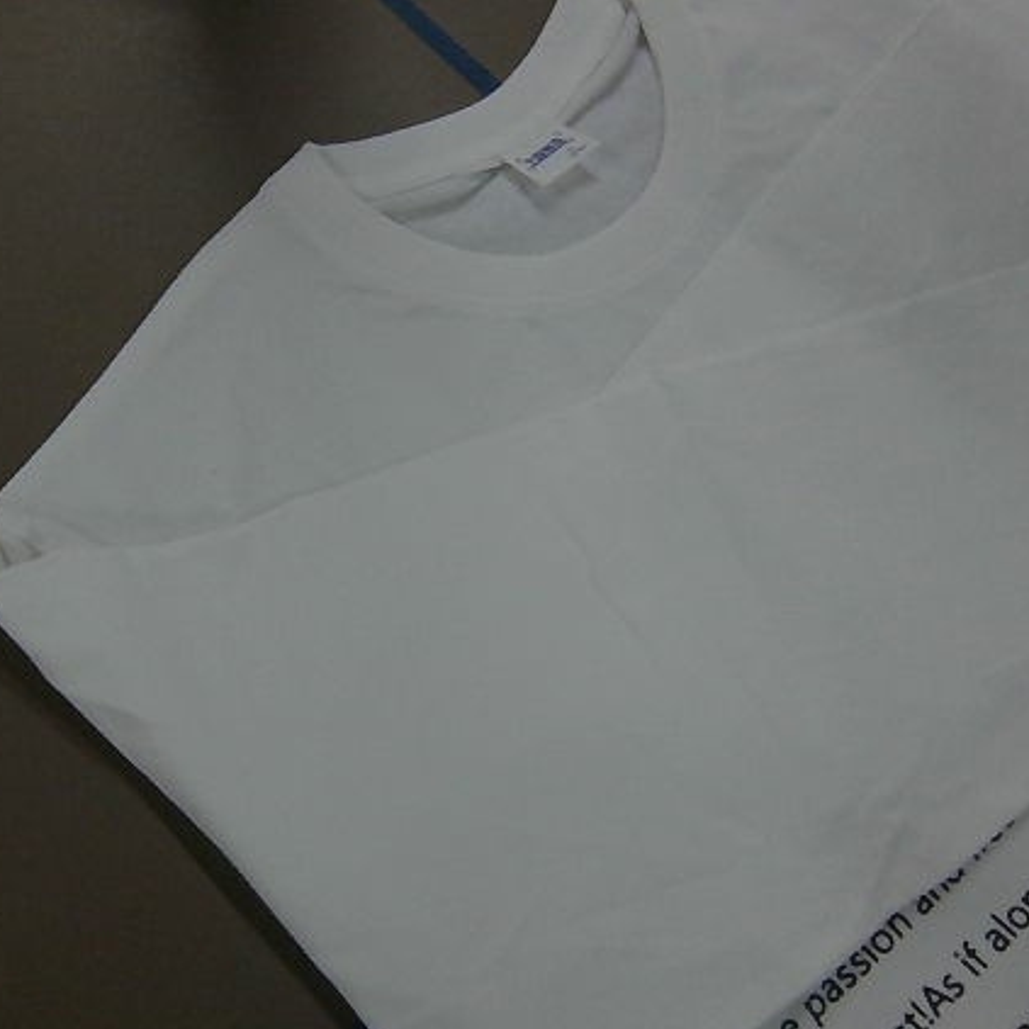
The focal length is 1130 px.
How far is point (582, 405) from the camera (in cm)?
39.8
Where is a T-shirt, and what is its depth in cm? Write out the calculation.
Position in the image: (604, 531)
Edge pixels: (411, 129), (1014, 813)
Apparent span = sqrt((1014 - 411)^2 + (813 - 129)^2) = 912 px
Actual span ≈ 31.9 cm
Distance = focal length * actual span / apparent span = 1130 * 31.9 / 912 = 39.5 cm
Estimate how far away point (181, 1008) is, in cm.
32.1
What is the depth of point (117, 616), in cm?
35.8
